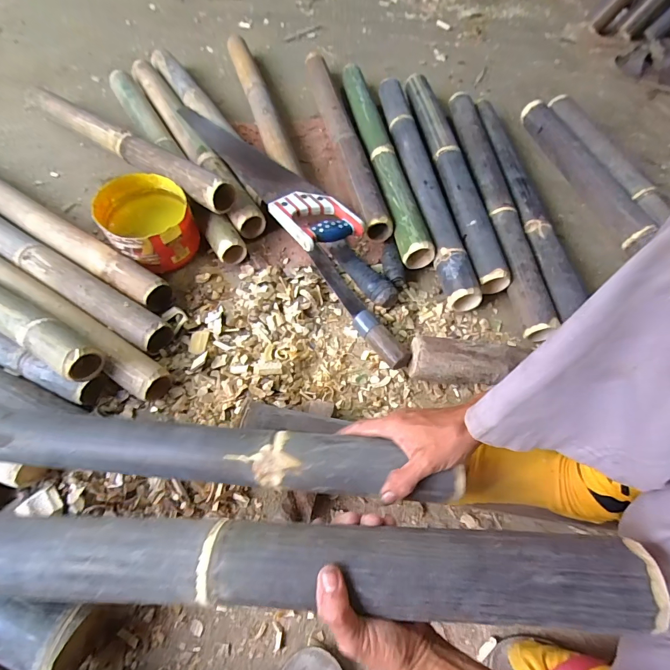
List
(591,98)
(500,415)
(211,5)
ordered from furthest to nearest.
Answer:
(211,5) > (591,98) > (500,415)

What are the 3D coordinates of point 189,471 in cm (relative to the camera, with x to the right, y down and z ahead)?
(-15.0, 14.1, 38.5)

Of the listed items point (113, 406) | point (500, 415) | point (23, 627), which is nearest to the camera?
point (500, 415)

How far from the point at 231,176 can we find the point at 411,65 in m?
0.708

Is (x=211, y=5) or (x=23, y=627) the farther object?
(x=211, y=5)

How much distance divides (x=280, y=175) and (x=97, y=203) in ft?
1.060

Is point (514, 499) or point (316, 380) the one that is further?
point (316, 380)

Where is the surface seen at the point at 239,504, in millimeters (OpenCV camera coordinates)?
(-128, 226, 500)

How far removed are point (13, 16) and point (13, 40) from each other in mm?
161

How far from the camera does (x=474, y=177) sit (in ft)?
2.437

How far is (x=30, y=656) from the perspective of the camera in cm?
35.5

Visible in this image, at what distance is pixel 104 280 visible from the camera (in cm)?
62.0

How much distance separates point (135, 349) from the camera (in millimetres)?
557

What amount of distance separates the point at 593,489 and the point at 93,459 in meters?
0.501

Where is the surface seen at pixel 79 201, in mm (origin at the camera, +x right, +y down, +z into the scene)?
(-513, -268, 751)

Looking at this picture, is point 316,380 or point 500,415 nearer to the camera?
point 500,415

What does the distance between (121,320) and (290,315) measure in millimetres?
257

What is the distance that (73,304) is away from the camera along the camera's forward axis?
59.1 cm

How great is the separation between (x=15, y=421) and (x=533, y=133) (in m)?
1.078

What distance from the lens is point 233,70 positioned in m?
1.048

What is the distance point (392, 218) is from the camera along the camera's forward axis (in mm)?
680

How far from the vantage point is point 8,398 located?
0.495 metres

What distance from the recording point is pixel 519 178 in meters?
0.738
